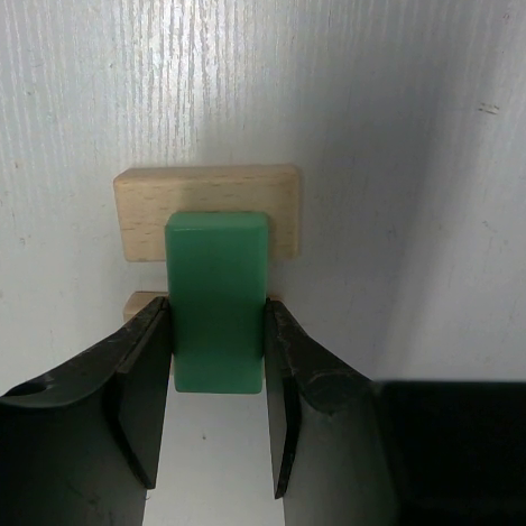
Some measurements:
Question: Let's figure out how wide the green block located at x=217, y=250 is. Report lengths in millimetres. A rough figure will do. Number only.
Answer: 30

Question: What's the physical length of the green block located at x=217, y=250 in millimetres? A rough figure will do. Number only.
Answer: 62

Question: From the camera, how far is the small tan block located at x=149, y=194 in millimetres? A rough figure will do. Number only.
Answer: 142

Question: Estimate the camera's range to the green block located at x=217, y=250. Report lengths in millimetres. A rough figure will do. Number only.
Answer: 132

Question: What's the distance between the small tan block located at x=149, y=194 and the green block located at x=217, y=250 in millimetres? A rough figure will do. Number only.
Answer: 30

